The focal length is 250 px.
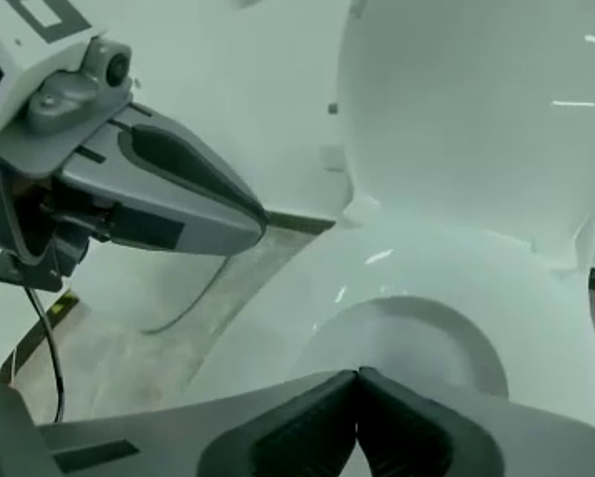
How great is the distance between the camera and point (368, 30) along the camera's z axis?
10.83 inches

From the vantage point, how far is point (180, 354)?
755mm

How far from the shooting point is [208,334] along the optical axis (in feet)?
2.585

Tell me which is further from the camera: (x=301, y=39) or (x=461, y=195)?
(x=301, y=39)

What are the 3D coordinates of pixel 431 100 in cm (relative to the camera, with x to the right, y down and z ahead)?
(16.0, -17.8, 26.4)

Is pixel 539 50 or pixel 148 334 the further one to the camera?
pixel 148 334

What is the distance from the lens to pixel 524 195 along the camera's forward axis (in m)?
0.222

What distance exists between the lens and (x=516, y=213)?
232 mm

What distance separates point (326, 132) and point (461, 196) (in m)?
0.542

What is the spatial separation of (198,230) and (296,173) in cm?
81.9

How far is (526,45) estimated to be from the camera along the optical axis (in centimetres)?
16.4

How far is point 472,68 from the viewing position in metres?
0.217

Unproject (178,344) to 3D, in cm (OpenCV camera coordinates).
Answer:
(-40.0, 33.9, 78.8)

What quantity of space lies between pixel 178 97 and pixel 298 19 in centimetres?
68.5

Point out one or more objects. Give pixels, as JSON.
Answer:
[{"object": "toilet bowl", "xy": [329, 290]}]

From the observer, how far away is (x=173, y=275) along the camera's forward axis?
3.108 feet

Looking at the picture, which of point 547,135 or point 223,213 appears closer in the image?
point 223,213

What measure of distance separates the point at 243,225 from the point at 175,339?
861 millimetres
